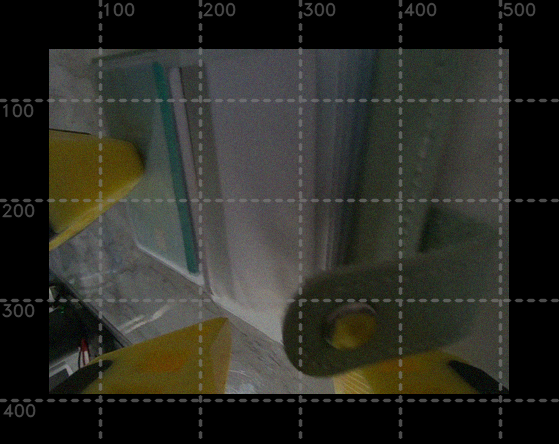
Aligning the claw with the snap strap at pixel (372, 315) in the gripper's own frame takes 2cm right and 3cm up.
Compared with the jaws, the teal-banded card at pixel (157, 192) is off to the left.
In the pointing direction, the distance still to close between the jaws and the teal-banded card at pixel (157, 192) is 5cm.
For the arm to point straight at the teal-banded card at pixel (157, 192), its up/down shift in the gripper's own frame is 3cm up.
